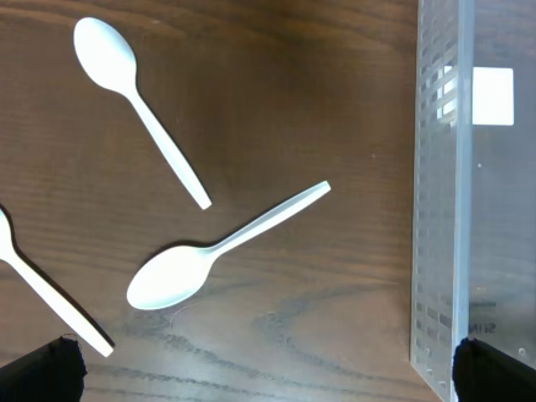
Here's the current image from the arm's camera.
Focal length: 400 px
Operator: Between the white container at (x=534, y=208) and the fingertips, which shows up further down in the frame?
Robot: The fingertips
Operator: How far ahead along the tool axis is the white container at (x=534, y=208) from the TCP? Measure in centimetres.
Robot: 21.5 cm
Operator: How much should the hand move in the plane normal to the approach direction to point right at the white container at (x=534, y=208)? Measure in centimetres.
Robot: Right: 21.4 cm / down: 5.7 cm
